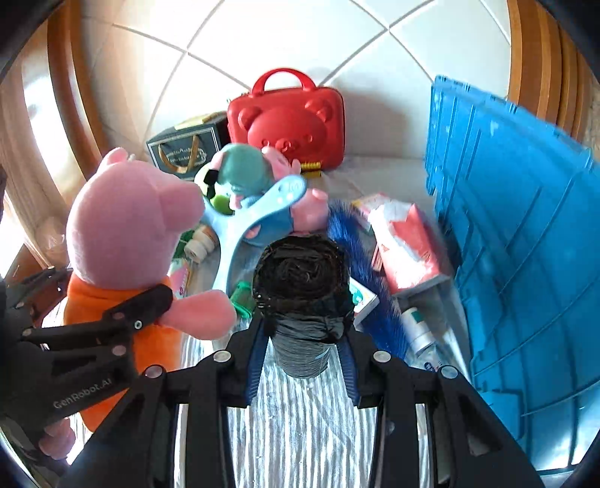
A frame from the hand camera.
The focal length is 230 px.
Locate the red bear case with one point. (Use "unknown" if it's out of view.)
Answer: (288,112)
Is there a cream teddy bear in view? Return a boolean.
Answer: False
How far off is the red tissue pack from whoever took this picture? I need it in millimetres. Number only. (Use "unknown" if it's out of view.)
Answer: 286
